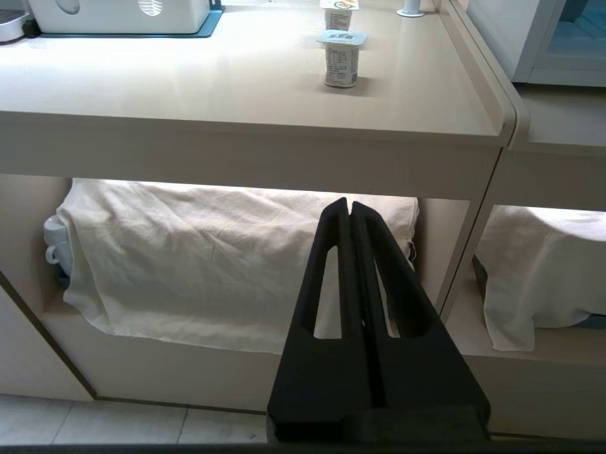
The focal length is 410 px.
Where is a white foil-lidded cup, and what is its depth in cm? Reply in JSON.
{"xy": [343, 41], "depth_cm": 53.0}
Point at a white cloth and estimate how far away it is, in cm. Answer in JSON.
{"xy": [191, 251], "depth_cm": 82.7}
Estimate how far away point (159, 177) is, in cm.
56.5
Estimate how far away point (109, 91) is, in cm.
55.1
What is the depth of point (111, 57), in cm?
64.4
